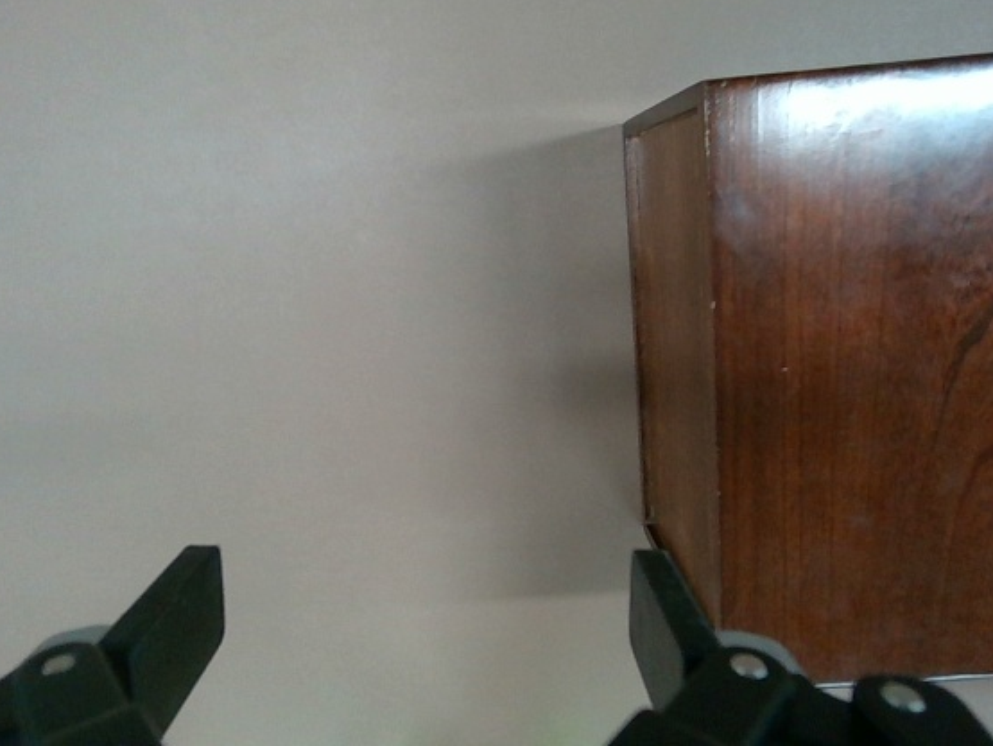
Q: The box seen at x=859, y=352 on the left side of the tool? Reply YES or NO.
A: NO
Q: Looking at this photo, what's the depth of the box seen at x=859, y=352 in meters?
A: 0.368
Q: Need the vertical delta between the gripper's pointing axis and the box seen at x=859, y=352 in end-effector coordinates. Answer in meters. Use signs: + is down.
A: -0.029
